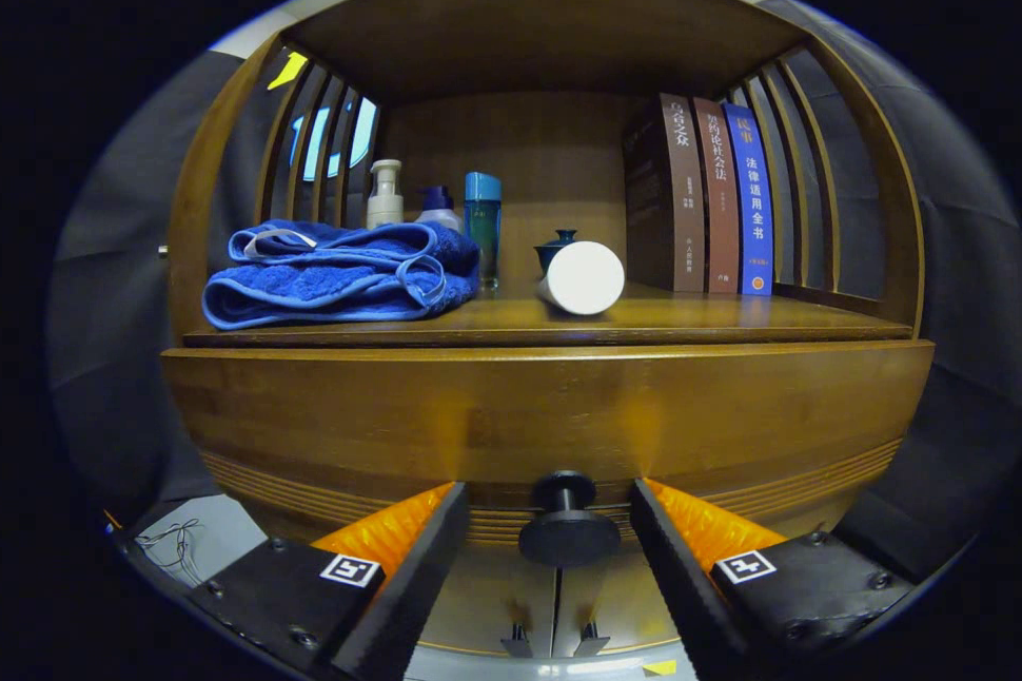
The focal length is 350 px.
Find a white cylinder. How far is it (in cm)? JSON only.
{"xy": [583, 278], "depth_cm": 17.2}
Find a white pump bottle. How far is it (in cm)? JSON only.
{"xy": [384, 194], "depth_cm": 34.6}
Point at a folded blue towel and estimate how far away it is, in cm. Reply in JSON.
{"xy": [341, 273], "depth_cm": 17.5}
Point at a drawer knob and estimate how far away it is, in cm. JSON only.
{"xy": [564, 524], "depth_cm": 11.4}
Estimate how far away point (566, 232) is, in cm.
40.5
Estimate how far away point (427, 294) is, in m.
0.181
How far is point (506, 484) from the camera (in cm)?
14.7
